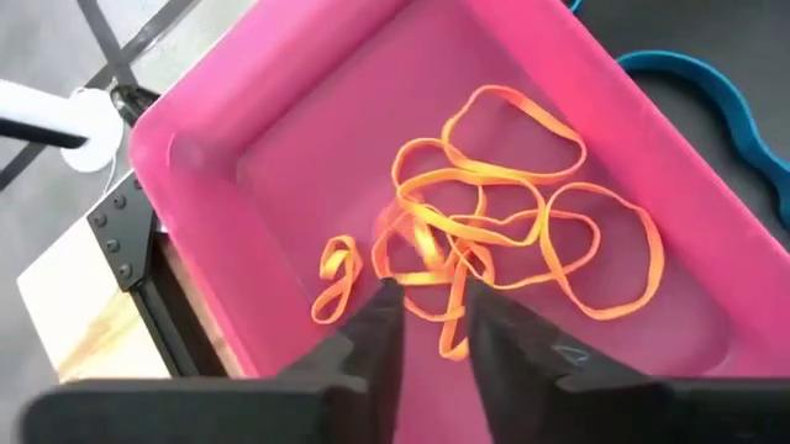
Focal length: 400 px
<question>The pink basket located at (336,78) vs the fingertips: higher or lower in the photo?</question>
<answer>Higher.</answer>
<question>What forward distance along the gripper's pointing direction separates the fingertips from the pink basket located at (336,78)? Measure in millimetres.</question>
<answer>Around 151mm.</answer>
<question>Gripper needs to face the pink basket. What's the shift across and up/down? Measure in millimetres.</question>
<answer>Left: 47mm / up: 57mm.</answer>
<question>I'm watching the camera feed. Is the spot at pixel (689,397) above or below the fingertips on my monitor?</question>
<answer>Below.</answer>
